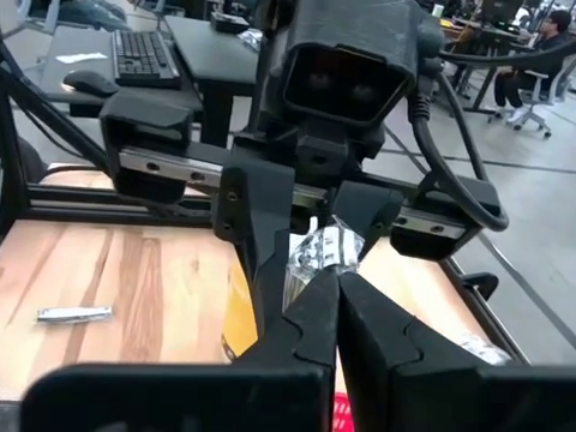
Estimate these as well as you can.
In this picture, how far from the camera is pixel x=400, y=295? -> 0.65 metres.
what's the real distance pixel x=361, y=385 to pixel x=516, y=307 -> 2.44 metres.
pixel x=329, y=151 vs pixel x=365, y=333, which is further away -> Pixel x=329, y=151.
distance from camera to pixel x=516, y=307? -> 2.11 metres.
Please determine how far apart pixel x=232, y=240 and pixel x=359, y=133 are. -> 0.08 metres.
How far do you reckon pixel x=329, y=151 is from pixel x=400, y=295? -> 0.53 metres.
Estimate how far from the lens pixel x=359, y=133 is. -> 0.19 metres.
